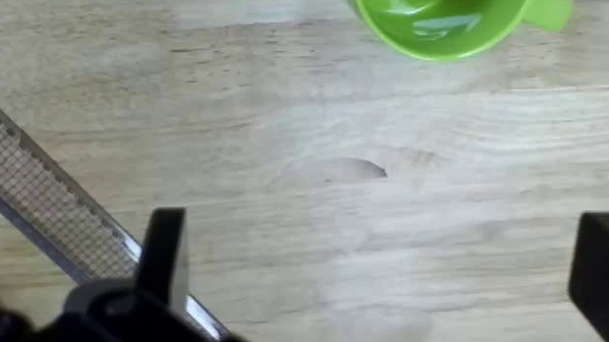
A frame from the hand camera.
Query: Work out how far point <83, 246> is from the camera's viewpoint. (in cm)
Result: About 45.2 cm.
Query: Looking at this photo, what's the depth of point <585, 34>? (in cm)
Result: 43.7 cm or so.
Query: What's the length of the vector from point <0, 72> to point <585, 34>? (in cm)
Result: About 34.5 cm, straight-line.
